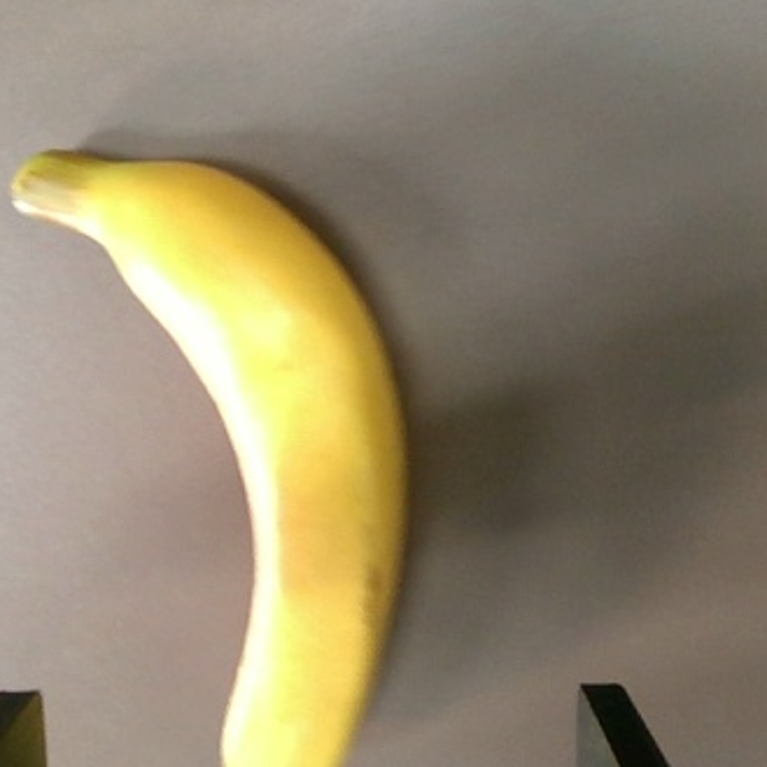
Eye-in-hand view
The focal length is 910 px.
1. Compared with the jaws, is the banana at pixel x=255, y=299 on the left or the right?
left
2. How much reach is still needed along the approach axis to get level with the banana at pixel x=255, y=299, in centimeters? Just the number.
4.1
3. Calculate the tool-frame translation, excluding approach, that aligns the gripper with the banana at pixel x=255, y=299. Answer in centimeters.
1.6 left and 7.4 up
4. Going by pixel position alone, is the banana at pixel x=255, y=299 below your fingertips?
no
